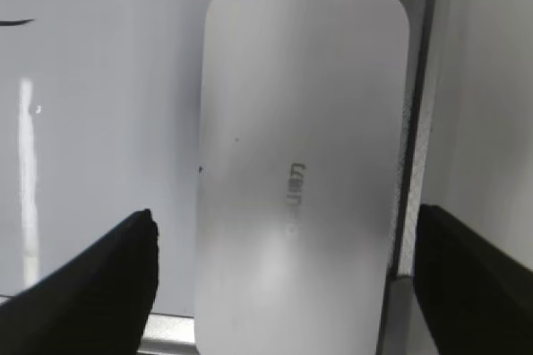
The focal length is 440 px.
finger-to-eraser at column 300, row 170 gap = 2.3 cm.
